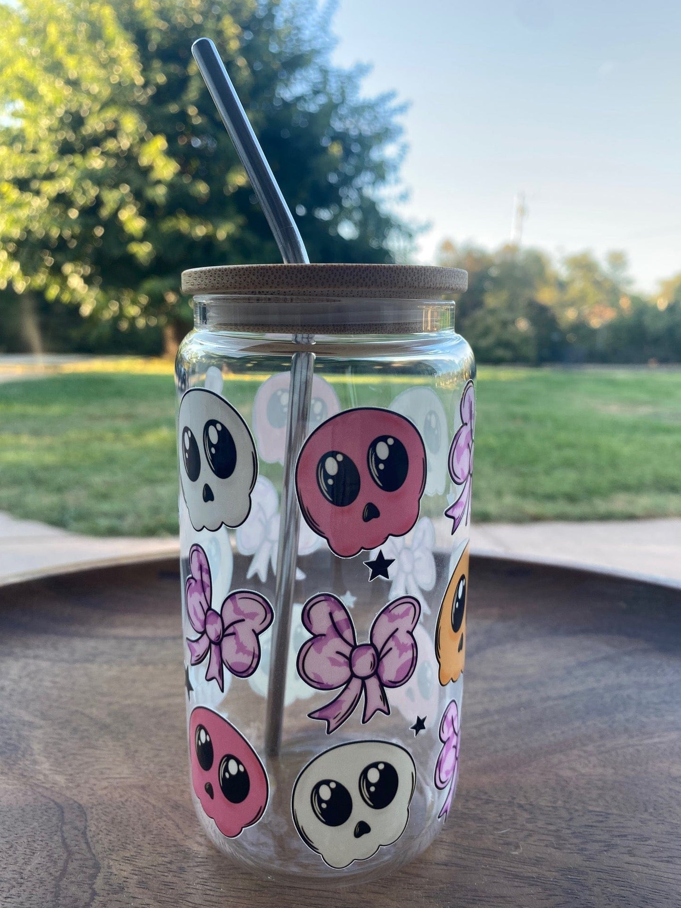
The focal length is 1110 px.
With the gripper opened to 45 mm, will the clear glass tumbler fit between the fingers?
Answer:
No
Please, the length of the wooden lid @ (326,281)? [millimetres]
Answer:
66 mm
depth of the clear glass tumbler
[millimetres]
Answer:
284 mm
